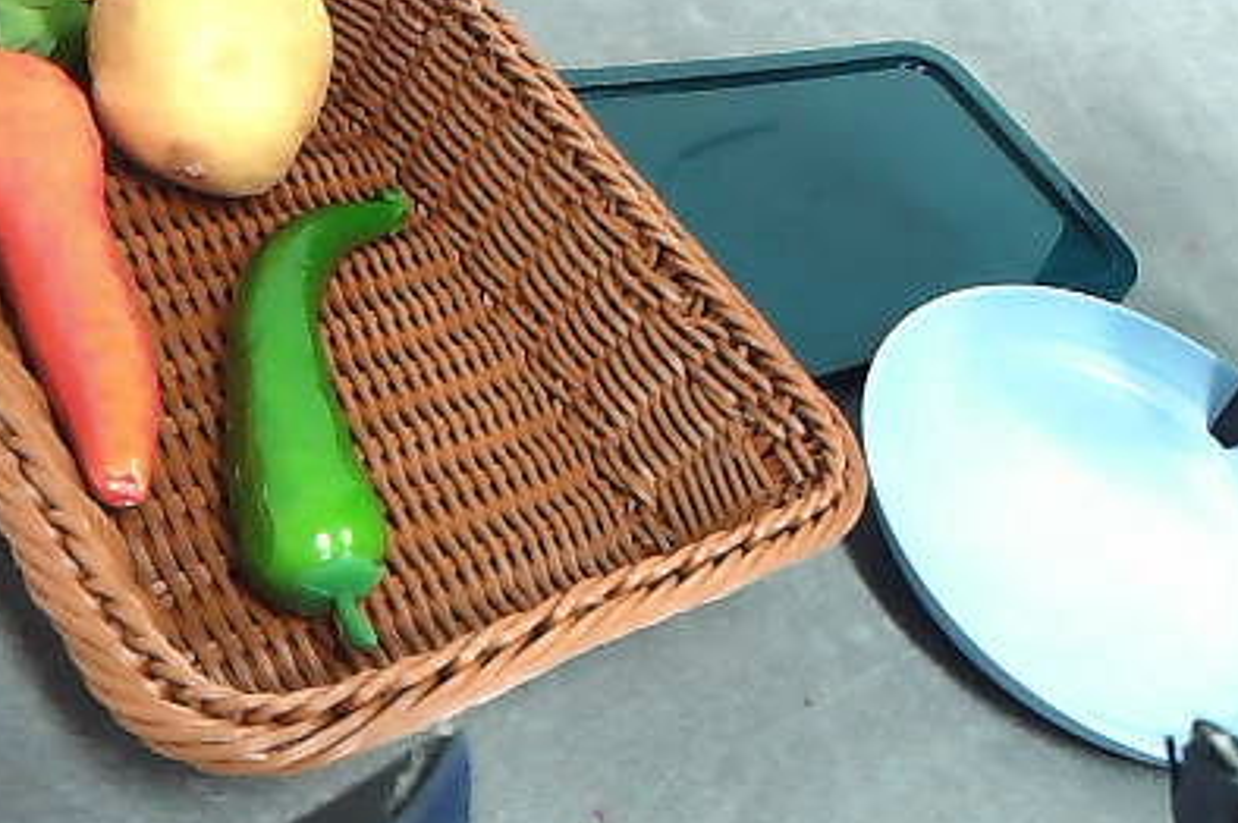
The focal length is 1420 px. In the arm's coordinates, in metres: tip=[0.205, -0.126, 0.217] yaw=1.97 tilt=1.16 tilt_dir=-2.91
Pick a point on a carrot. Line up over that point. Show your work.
Carrot: at (32, 249)
Going straight down, the gripper lands: below the picture
Gap right in the picture ≈ -0.147 m
Gap up in the picture ≈ 0.212 m
Picture right, in the arm's axes = (cos(yaw), sin(yaw)) = (cos(1.97), sin(1.97)) = (-0.389, 0.921)
Picture up, in the arm's axes = (-sin(yaw), cos(yaw)) = (-0.921, -0.389)
Move = gap right × picture right + gap up × picture up = -0.147 × (-0.389, 0.921) + 0.212 × (-0.921, -0.389) = (-0.138, -0.218) m
New position = tip + move = (0.205, -0.126) + (-0.138, -0.218) = (0.067, -0.344) m
Distance to move = √((-0.138)² + (-0.218)²) = 0.258 m
Already lined up (within 0.02 m)? 0.258 ≥ 0.02, so no
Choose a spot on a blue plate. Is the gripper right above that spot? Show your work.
Blue plate: at (1120, 513)
Going straight down, the gripper lands: below the picture
Gap right in the picture ≈ 0.189 m
Gap up in the picture ≈ 0.275 m
Picture right, in the arm's axes = (cos(yaw), sin(yaw)) = (cos(1.97), sin(1.97)) = (-0.389, 0.921)
Picture up, in the arm's axes = (-sin(yaw), cos(yaw)) = (-0.921, -0.389)
Move = gap right × picture right + gap up × picture up = 0.189 × (-0.389, 0.921) + 0.275 × (-0.921, -0.389) = (-0.327, 0.067) m
New position = tip + move = (0.205, -0.126) + (-0.327, 0.067) = (-0.122, -0.059) m
Distance to move = √((-0.327)² + 0.067²) = 0.334 m
Lined up (within 0.02 m)? 0.334 ≥ 0.02, so no
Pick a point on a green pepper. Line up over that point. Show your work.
Green pepper: at (306, 441)
Going straight down, the gripper lands: below the picture
Gap right in the picture ≈ -0.075 m
Gap up in the picture ≈ 0.176 m
Picture right, in the arm's axes = (cos(yaw), sin(yaw)) = (cos(1.97), sin(1.97)) = (-0.389, 0.921)
Picture up, in the arm's axes = (-sin(yaw), cos(yaw)) = (-0.921, -0.389)
Move = gap right × picture right + gap up × picture up = -0.075 × (-0.389, 0.921) + 0.176 × (-0.921, -0.389) = (-0.133, -0.138) m
New position = tip + move = (0.205, -0.126) + (-0.133, -0.138) = (0.072, -0.264) m
Distance to move = √((-0.133)² + (-0.138)²) = 0.192 m
Already lined up (within 0.02 m)? 0.192 ≥ 0.02, so no
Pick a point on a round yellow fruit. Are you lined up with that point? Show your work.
Round yellow fruit: at (205, 42)
Going straight down, the gripper lands: below the picture
Gap right in the picture ≈ -0.128 m
Gap up in the picture ≈ 0.282 m
Picture right, in the arm's axes = (cos(yaw), sin(yaw)) = (cos(1.97), sin(1.97)) = (-0.389, 0.921)
Picture up, in the arm's axes = (-sin(yaw), cos(yaw)) = (-0.921, -0.389)
Move = gap right × picture right + gap up × picture up = -0.128 × (-0.389, 0.921) + 0.282 × (-0.921, -0.389) = (-0.210, -0.228) m
New position = tip + move = (0.205, -0.126) + (-0.210, -0.228) = (-0.005, -0.354) m
Distance to move = √((-0.210)² + (-0.228)²) = 0.310 m
Lined up (within 0.02 m)? 0.310 ≥ 0.02, so no
